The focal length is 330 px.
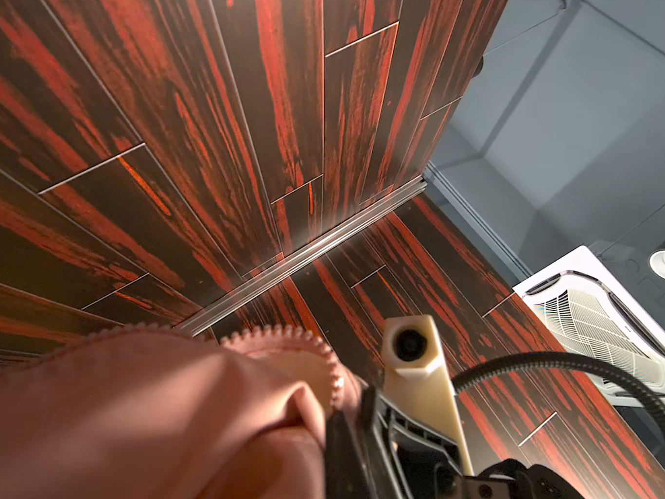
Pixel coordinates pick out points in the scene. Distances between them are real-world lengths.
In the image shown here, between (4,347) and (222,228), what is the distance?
1.151 ft

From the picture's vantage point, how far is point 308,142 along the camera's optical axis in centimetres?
49.7

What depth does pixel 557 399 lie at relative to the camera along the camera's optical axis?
0.750 m

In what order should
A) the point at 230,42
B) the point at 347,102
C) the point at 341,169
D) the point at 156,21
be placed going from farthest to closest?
the point at 341,169, the point at 347,102, the point at 230,42, the point at 156,21

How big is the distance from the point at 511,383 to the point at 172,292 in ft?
2.453

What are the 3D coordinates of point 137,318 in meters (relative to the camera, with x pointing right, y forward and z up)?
(-0.378, 0.620, -0.125)

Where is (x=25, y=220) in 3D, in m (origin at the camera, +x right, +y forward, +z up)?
(-0.318, 0.324, 0.029)

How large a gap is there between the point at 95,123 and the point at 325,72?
26.0cm

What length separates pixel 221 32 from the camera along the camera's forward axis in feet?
0.974

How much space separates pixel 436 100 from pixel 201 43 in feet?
1.530

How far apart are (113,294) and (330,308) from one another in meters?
0.461

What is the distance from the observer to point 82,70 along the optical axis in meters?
0.255

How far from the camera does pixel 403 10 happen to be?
406 mm

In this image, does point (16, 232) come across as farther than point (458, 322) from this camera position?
No

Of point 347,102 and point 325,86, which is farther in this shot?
point 347,102

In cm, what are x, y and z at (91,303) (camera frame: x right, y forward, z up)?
(-37.7, 49.6, -7.9)

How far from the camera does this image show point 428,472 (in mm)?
142

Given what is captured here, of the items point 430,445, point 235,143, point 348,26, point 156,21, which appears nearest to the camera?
point 430,445

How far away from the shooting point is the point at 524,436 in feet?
2.365

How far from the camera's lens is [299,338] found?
0.121 m

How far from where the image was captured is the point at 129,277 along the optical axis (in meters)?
0.500

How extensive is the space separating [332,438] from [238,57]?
346mm
